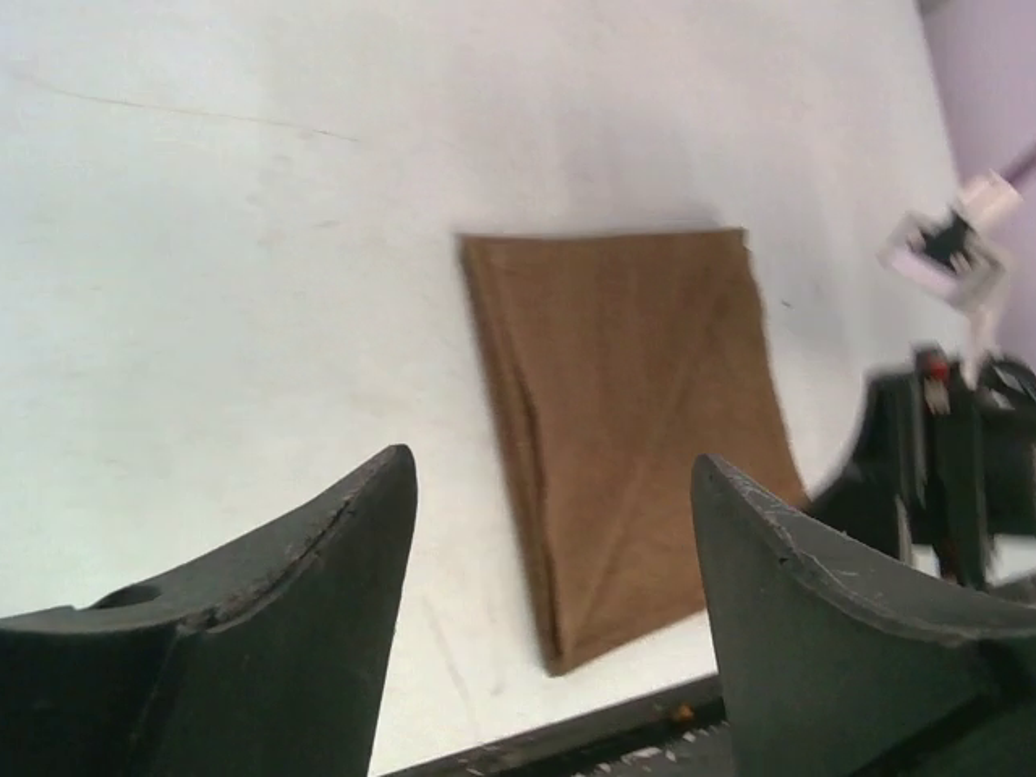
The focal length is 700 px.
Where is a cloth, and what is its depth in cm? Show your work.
Location: (619, 322)
Endpoints: (603, 237), (682, 617)
Size in the image = sqrt((682 - 603)^2 + (617 - 237)^2) = 388 px
True size ≈ 23.8 cm
Distance from the camera = focal length * true size / size in the image = 700 * 23.8 / 388 = 42.9 cm
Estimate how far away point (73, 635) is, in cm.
4.6
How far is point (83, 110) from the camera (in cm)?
29.3
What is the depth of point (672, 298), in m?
0.455
